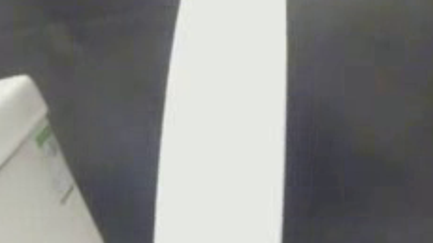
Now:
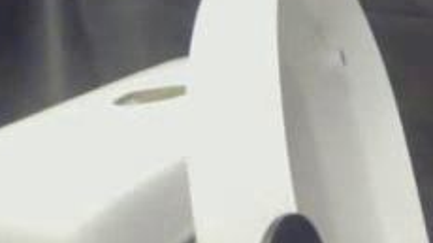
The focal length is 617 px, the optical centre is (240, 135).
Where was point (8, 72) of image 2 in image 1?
out of view
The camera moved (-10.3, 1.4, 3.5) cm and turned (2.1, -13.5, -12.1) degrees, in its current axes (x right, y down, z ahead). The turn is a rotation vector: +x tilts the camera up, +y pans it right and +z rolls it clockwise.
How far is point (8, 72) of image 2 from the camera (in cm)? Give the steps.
Same point in image 1: out of view, so can't triangulate
Estimated depth ~ 55.3 cm
